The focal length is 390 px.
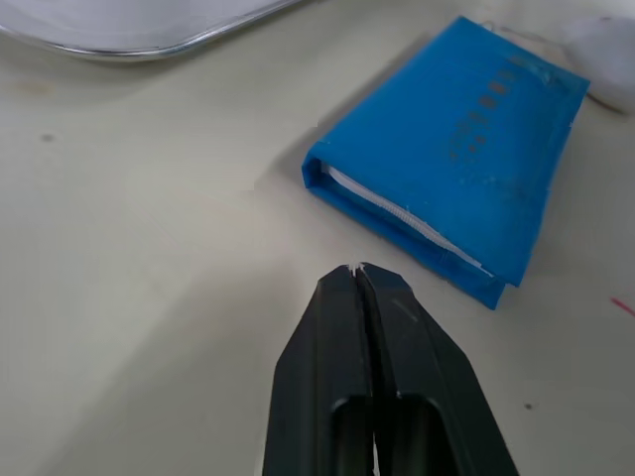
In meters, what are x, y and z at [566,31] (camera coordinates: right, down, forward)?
(0.199, -0.167, 0.310)

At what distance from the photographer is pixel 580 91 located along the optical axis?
20.7 centimetres

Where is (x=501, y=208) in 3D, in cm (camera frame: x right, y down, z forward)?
(6.6, -1.1, 14.1)

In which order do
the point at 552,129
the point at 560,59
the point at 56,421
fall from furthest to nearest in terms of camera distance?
the point at 560,59, the point at 552,129, the point at 56,421

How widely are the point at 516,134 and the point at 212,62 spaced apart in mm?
142

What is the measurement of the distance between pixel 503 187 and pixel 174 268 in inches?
4.81

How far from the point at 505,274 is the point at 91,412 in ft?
0.414

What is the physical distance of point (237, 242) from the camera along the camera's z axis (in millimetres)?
134

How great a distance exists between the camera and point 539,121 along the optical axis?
0.592 feet

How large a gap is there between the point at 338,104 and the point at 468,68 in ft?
0.225

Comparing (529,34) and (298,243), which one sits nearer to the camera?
(298,243)

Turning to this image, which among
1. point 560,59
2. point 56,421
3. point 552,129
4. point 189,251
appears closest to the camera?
point 56,421

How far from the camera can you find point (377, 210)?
14.3 centimetres

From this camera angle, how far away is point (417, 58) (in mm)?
192

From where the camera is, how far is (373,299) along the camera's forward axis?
7.4cm

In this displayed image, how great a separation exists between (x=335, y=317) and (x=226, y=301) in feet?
0.199

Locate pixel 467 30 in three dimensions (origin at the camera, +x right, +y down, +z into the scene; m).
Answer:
(0.084, -0.117, 0.218)

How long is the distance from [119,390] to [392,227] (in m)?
0.102

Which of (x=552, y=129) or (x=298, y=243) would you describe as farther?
(x=552, y=129)

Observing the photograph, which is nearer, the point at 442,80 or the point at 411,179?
the point at 411,179

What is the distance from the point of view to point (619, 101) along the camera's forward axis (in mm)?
255

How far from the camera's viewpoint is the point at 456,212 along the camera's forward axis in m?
0.135

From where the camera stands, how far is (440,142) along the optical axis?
0.509 feet
